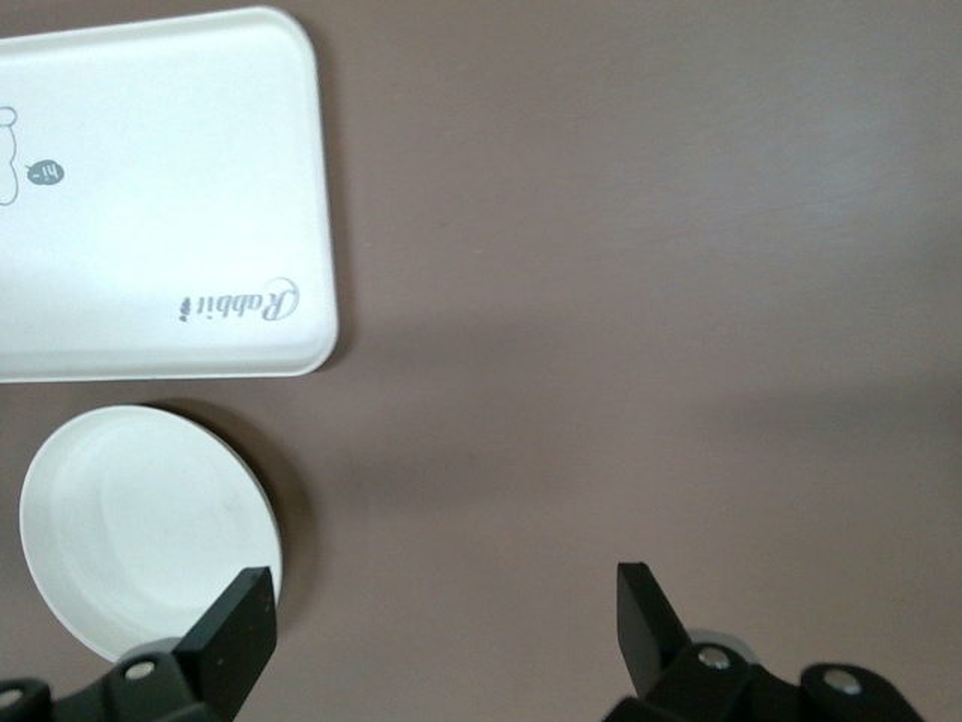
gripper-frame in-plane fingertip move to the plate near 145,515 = left 0.23 meters and down 0.08 meters
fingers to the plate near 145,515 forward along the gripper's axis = 0.24 meters
